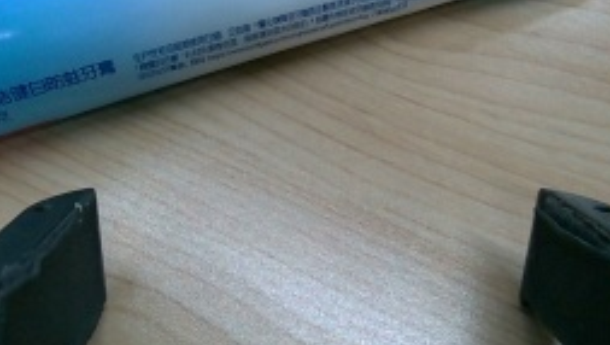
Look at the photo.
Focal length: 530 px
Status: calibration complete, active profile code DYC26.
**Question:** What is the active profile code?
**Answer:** DYC26

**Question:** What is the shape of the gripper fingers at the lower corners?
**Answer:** Blocky with sloped tops

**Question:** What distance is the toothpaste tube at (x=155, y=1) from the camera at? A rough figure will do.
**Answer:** 0.10m.

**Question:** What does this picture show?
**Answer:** A blue and white toothpaste package with Chinese text lies on a light wood-grain surface, with two dark gripper fingers in the lower corners.

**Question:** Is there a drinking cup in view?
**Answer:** No, there isn't

